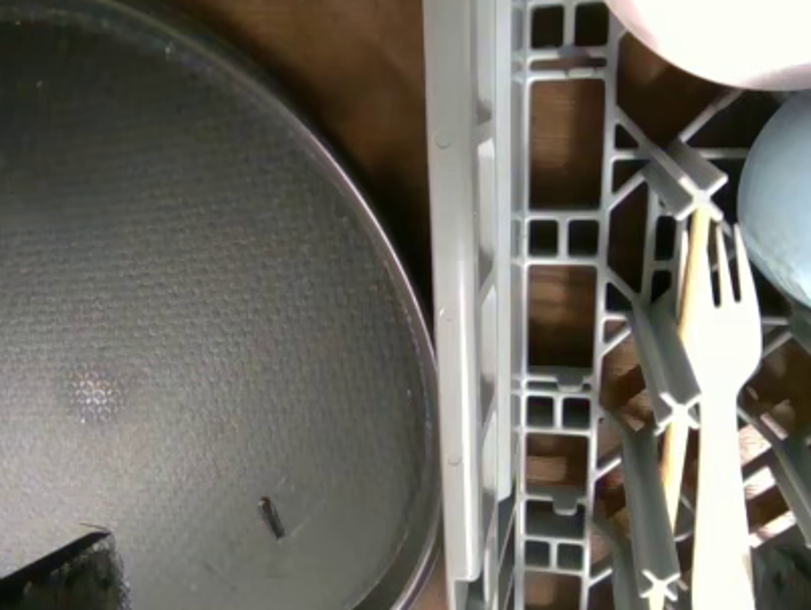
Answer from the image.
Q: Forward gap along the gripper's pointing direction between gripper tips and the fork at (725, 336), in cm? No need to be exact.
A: 12 centimeters forward.
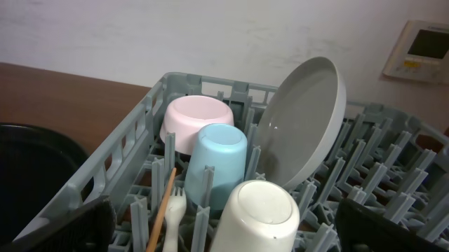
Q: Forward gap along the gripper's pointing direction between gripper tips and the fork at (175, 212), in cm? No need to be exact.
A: 11 centimeters forward.
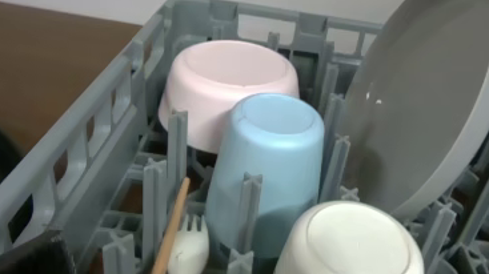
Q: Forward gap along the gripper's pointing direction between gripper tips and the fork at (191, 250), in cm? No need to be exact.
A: 12 centimeters forward.
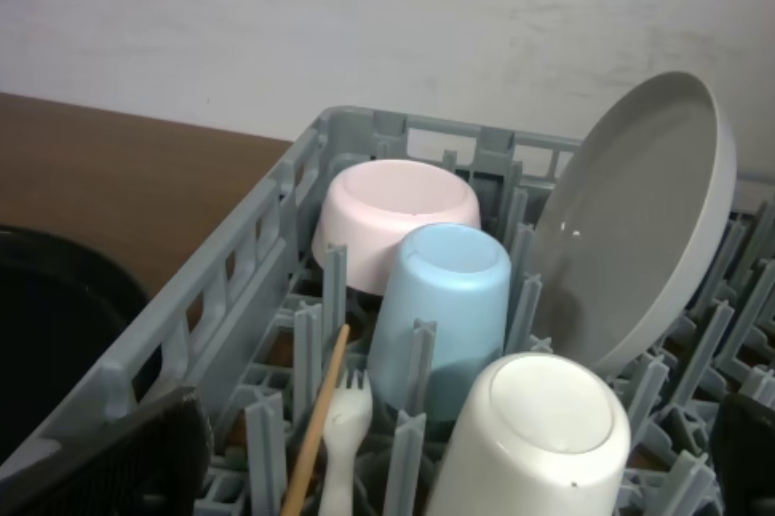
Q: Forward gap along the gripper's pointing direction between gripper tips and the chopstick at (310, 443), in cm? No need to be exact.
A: 10 centimeters forward.
